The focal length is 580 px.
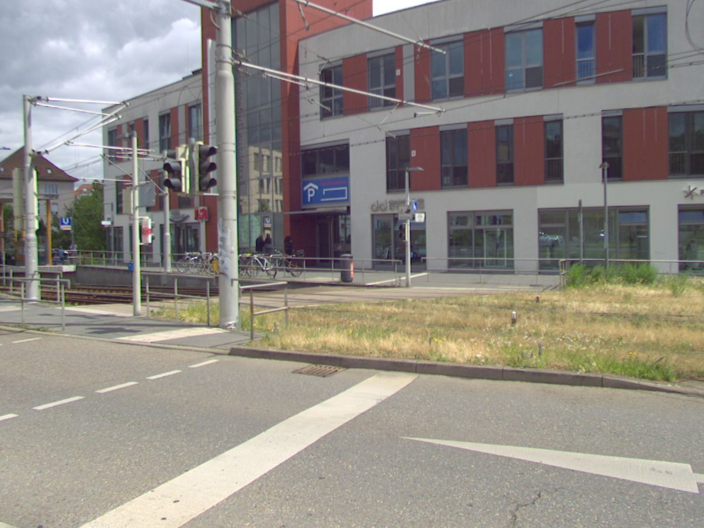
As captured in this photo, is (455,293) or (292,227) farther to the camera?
(292,227)

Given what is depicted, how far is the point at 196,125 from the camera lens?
38132 mm

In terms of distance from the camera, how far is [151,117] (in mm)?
41842

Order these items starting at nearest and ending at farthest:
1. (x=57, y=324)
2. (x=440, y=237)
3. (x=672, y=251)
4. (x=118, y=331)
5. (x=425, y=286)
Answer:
1. (x=118, y=331)
2. (x=57, y=324)
3. (x=425, y=286)
4. (x=672, y=251)
5. (x=440, y=237)

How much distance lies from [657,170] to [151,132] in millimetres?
33077

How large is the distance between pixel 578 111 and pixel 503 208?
4.96 meters

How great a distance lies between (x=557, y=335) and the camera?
9579 millimetres

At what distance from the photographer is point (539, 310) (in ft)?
41.1

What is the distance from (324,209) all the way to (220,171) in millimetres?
20446

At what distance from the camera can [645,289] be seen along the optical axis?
17.2 meters

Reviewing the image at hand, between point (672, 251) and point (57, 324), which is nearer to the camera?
point (57, 324)

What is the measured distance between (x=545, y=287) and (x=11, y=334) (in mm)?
15842

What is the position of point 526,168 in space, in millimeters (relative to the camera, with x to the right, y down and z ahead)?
(7563, -4044, 25189)

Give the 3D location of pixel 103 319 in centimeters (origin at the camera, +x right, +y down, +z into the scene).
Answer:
(-556, 119, 1302)

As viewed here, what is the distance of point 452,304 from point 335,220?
18.3m

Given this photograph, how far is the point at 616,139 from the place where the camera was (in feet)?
79.2

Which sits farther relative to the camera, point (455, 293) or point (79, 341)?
point (455, 293)

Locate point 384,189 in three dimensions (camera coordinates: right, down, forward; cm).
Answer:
(156, -358, 2838)

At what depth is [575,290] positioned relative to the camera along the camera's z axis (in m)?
17.4

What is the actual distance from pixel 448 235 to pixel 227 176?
57.9ft

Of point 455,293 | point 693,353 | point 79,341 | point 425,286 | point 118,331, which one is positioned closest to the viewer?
point 693,353

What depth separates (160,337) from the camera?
969 centimetres

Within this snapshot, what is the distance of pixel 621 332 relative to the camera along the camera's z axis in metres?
9.37
